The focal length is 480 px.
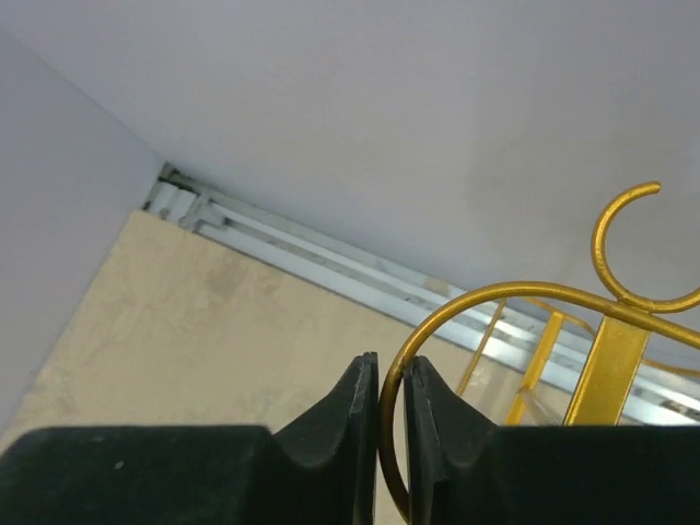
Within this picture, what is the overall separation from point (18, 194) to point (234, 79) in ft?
0.985

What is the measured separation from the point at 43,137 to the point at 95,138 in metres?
0.051

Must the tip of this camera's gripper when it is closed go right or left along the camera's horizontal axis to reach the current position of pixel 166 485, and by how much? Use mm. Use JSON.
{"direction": "left", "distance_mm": 26}

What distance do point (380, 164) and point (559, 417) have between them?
286mm

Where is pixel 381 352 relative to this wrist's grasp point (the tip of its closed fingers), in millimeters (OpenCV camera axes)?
(18, 60, 318)

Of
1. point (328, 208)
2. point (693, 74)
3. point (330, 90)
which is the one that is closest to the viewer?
point (693, 74)

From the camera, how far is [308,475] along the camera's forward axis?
0.146 feet

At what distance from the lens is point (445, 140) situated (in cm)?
22.6

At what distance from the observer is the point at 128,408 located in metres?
0.512

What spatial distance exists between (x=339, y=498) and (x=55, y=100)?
1.658 feet

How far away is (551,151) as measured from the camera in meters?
0.192

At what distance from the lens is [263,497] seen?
0.039m

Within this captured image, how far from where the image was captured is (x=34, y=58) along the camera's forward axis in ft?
1.395

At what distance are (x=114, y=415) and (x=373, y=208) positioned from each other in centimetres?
36.0

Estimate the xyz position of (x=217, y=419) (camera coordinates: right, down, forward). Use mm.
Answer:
(-131, 157, 487)

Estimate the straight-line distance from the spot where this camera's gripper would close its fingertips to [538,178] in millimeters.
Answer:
123

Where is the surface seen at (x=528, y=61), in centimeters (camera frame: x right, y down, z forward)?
(5.9, -6.6, 15.2)

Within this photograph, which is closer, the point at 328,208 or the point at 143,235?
the point at 328,208

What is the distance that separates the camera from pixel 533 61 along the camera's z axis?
0.495ft

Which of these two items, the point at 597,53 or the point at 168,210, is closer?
the point at 597,53

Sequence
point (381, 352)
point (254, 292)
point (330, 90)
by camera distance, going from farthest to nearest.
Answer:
1. point (254, 292)
2. point (381, 352)
3. point (330, 90)

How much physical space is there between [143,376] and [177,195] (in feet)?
0.699

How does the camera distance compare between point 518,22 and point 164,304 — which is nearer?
point 518,22

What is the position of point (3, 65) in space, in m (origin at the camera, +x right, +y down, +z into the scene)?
(-0.276, -0.158, 0.410)

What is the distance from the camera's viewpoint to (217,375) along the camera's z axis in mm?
499

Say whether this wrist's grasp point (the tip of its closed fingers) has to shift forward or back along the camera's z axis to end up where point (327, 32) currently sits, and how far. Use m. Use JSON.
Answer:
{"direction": "forward", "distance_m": 0.047}

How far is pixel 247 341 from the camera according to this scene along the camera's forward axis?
1.646 feet
